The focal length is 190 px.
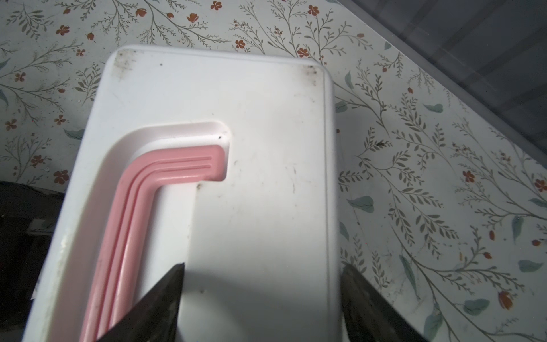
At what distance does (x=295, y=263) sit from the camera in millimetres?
86

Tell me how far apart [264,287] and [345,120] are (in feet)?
0.74

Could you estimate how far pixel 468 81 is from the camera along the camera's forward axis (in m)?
0.28

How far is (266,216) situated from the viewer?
0.299 feet

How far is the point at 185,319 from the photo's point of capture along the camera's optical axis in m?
0.08

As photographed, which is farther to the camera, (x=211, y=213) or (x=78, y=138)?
(x=78, y=138)

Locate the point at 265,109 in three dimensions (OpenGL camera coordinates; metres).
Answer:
(0.001, 0.030, -0.107)

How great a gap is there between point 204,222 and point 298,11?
326 millimetres

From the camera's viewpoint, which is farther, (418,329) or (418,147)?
(418,147)

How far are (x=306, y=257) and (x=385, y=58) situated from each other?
30.7 centimetres

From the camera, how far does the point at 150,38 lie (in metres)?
0.27

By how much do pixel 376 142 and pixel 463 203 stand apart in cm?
12.1

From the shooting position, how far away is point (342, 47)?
277 mm

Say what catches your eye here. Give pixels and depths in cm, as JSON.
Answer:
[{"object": "white lid", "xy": [266, 133], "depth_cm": 10.3}]

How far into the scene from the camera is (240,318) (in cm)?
8.0

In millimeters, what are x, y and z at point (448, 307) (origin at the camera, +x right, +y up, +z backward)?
(195, -139, -201)

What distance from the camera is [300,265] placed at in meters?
0.09
